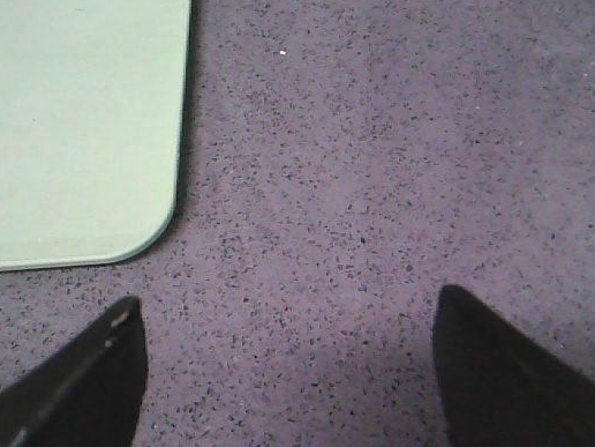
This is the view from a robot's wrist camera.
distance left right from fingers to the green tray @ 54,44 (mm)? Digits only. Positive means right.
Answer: -164
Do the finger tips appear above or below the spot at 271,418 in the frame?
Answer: above
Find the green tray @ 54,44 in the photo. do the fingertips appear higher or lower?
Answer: lower
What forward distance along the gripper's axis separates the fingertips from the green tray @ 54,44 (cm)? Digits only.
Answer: 30.1
